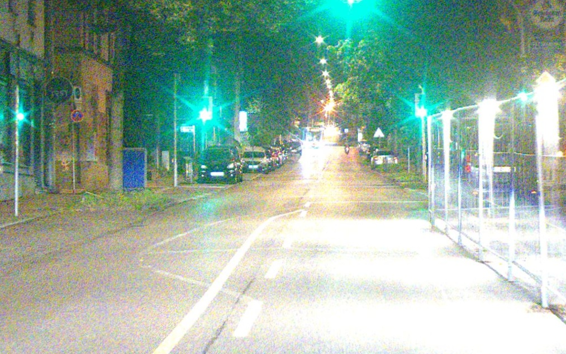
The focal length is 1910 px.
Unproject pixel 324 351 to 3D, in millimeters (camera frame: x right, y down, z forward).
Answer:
(308, 1271, 14047)

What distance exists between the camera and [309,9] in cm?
4943

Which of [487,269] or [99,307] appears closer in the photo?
[99,307]

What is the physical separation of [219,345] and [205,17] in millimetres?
36041

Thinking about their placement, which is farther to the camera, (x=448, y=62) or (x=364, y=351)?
(x=448, y=62)

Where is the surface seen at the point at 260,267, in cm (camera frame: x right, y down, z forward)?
(-27, 109, 2329)

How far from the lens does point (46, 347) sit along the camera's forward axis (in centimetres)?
1462

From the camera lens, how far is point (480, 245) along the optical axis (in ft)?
92.9

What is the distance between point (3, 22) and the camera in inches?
1815

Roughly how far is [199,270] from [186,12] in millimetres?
22359

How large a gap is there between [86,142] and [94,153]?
52 cm

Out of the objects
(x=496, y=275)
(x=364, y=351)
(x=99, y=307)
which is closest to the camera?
(x=364, y=351)

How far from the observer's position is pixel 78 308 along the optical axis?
705 inches

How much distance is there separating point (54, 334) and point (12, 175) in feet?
98.1

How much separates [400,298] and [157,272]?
495 cm

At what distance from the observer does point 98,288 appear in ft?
66.3

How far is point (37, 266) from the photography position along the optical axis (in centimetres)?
2498

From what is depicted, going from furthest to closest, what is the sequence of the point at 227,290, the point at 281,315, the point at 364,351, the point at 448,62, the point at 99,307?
the point at 448,62 → the point at 227,290 → the point at 99,307 → the point at 281,315 → the point at 364,351

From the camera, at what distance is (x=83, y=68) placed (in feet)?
219

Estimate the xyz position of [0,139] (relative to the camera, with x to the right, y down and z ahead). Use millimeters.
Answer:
(-6542, -869, 44624)

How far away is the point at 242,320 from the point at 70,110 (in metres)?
41.7

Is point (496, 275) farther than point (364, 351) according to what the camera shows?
Yes

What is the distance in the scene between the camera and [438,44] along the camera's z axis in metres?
79.0
